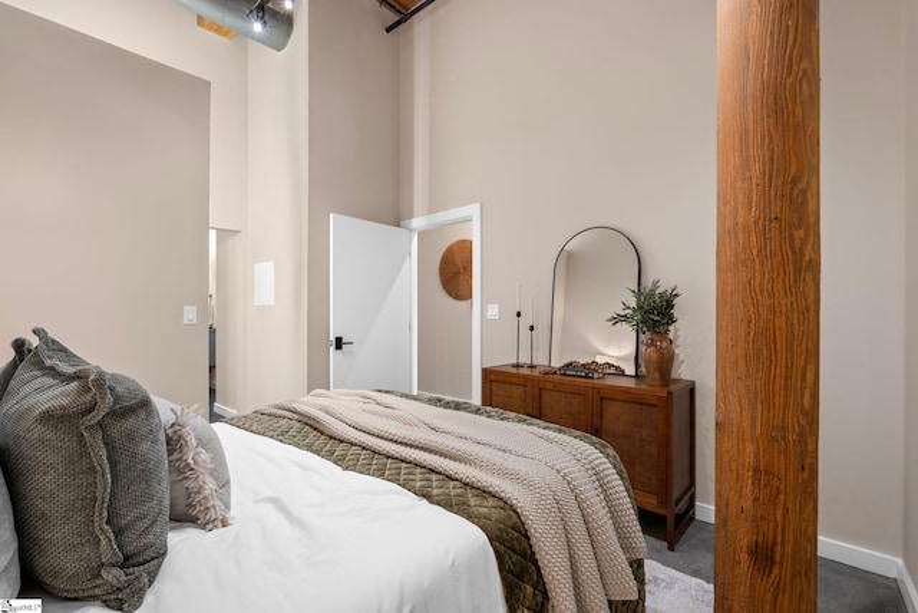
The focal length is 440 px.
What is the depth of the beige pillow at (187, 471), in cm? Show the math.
Edge pixels: (187, 407), (205, 529)
True size ≈ 28.7 cm
Size in the image = √((205 - 187)² + (529 - 407)²) = 123 px
Depth = focal length × true size / size in the image = 440 × 28.7 / 123 = 102.7 cm
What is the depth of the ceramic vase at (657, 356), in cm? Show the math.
Edge pixels: (659, 333), (659, 386)
True size ≈ 28.4 cm
Size in the image = 386 - 333 = 53 px
Depth = focal length × true size / size in the image = 440 × 28.4 / 53 = 235.8 cm
